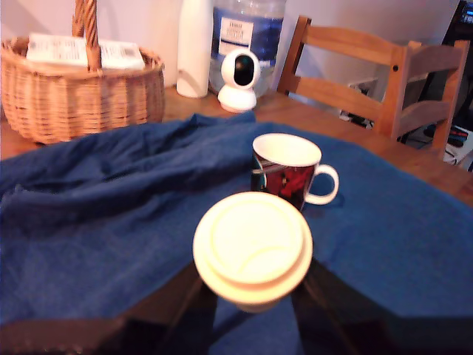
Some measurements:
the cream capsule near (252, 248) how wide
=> It measures about 3.4 centimetres.
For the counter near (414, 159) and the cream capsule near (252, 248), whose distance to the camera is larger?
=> The counter is farther.
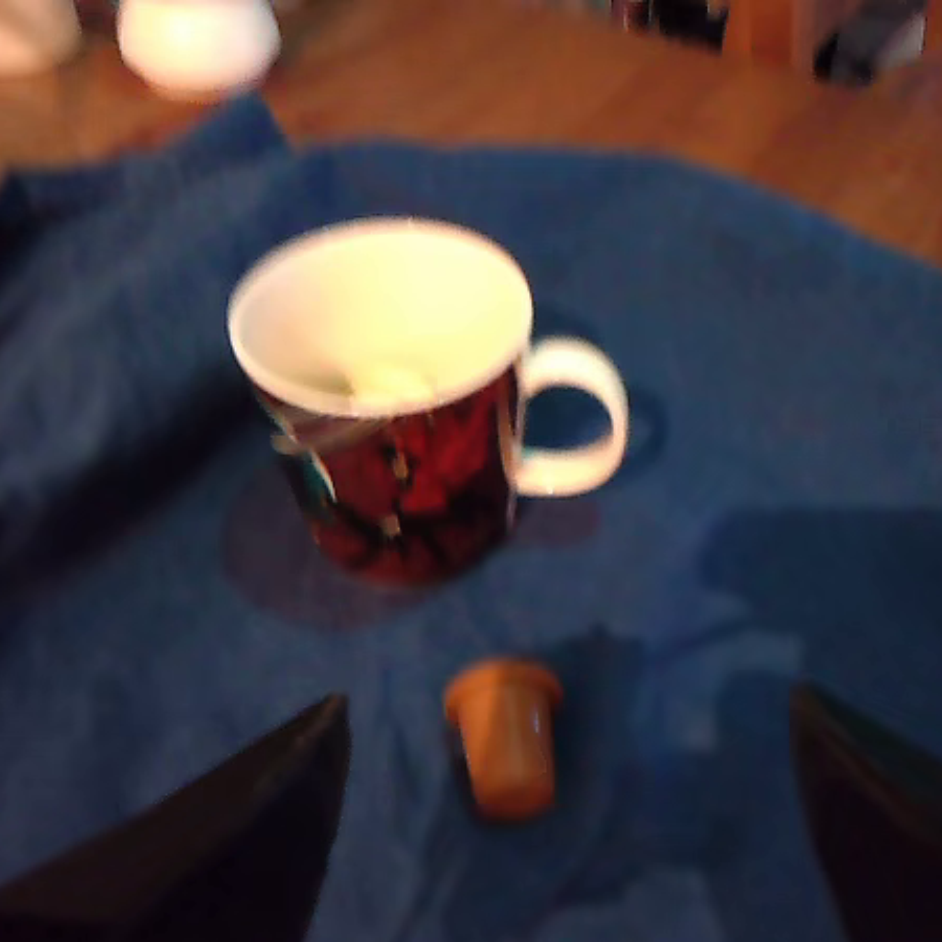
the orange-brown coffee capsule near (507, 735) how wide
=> It measures about 2.6 centimetres.
